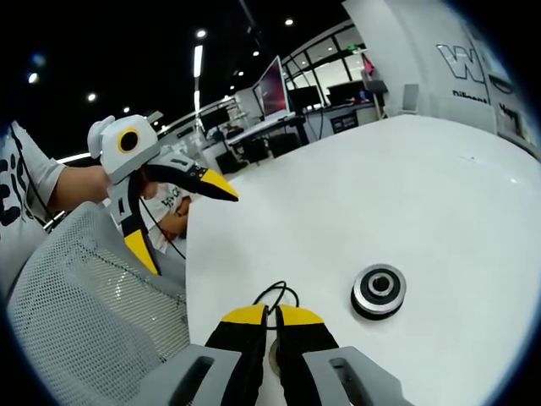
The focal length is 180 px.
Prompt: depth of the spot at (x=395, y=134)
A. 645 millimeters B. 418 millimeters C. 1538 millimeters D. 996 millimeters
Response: B

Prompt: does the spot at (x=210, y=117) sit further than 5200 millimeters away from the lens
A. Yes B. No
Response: B

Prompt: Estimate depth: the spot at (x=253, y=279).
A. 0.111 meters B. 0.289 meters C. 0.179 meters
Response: C

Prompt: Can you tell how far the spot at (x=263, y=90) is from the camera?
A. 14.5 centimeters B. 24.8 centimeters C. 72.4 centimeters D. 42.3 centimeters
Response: C

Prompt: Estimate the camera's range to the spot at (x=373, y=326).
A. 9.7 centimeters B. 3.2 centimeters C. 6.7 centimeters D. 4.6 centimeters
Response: A

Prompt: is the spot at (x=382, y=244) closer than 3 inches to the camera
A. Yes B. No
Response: B

